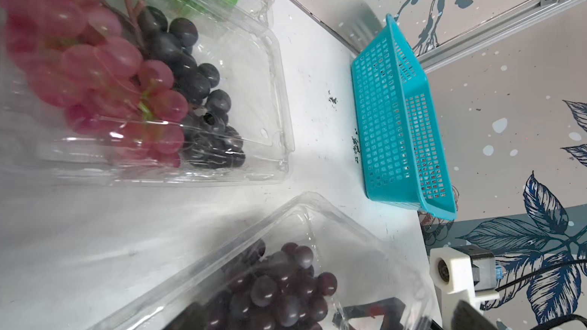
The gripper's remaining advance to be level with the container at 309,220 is 19.5 cm.
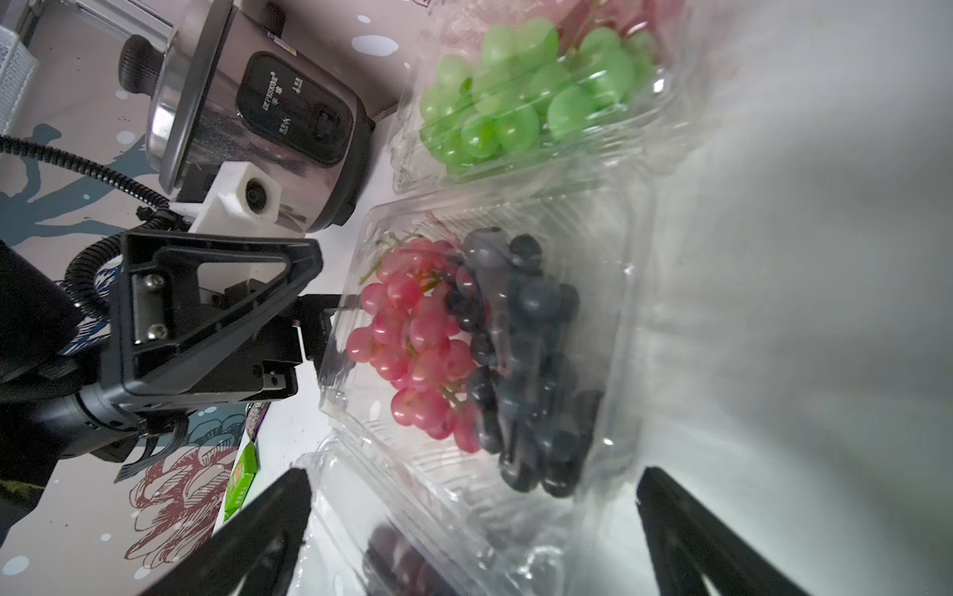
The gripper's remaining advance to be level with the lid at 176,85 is 26.6 cm.
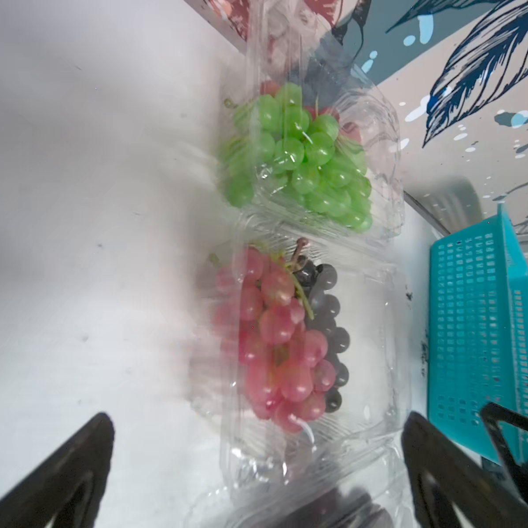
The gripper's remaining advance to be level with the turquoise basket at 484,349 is 23.6 cm.
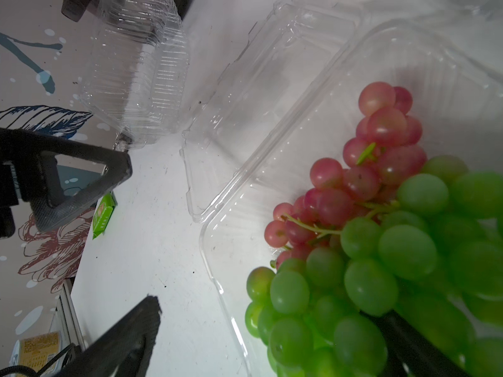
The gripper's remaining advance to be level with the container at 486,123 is 5.7 cm.
